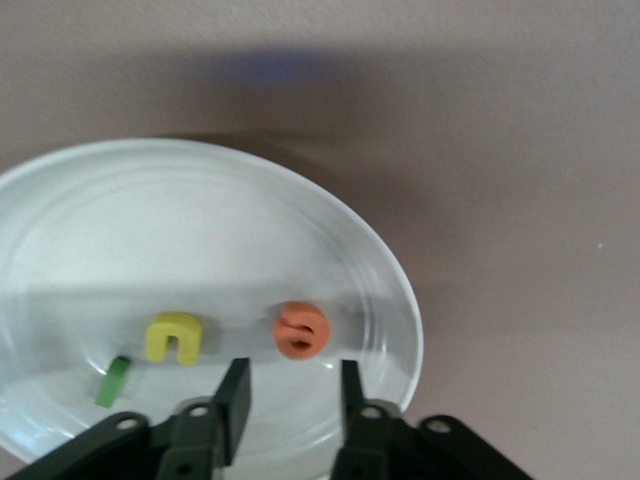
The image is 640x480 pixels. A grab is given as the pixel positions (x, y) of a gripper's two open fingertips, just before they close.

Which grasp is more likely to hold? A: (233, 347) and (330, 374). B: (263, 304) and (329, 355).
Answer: B

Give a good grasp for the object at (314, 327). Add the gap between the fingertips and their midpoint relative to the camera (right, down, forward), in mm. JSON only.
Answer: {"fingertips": [[249, 330], [353, 326]], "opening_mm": 48, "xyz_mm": [-9, 40, 179]}

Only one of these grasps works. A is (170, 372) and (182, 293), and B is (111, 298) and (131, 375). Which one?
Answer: A

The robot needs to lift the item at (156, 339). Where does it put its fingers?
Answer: [[125, 330], [226, 340]]

